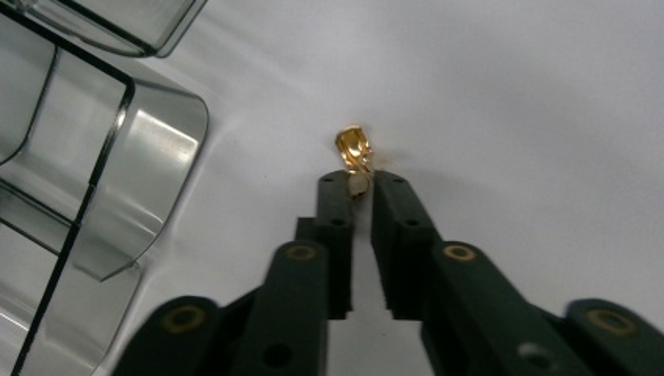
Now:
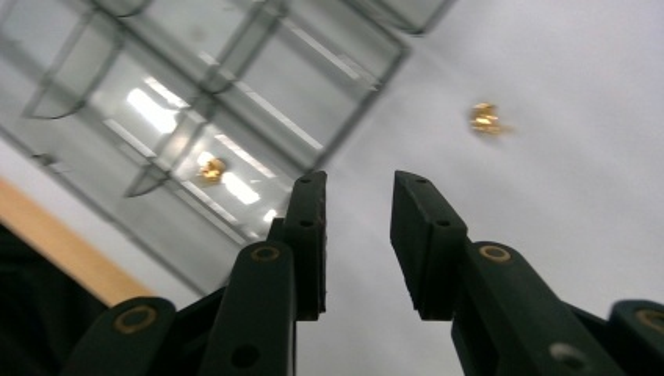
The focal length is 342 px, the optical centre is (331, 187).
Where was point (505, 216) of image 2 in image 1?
hidden
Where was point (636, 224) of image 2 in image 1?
[609, 266]
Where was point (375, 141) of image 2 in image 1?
[217, 198]
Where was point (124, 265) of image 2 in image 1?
out of view
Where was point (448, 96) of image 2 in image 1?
[302, 120]
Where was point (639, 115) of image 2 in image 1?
[587, 105]
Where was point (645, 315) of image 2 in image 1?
on the gripper
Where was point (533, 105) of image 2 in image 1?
[425, 115]
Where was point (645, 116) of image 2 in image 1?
[597, 105]
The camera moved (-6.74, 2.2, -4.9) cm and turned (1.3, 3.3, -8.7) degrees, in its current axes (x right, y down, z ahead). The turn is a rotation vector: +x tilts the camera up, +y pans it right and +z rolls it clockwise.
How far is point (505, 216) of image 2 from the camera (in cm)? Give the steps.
In image 1: hidden, so can't triangulate
Estimated depth: about 16.4 cm
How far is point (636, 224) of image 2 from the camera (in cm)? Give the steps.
In image 1: (609, 266)
Lens distortion: small
Corrected for the turn = (609, 266) rotated by (-1.3, -3.3, 8.7) degrees = (565, 309)
Parallax in y = 309 - 224 = 85 px
Pixels from centre = 309 - 187 = 122 px
Depth = (focal length * move down - pixels from centre * move ahead) / parallax = (342 * 2.2 - 122 * (-4.9)) / 85 = (752.4 - (-597.8)) / 85 = 1350.2 / 85 = 15.9 cm
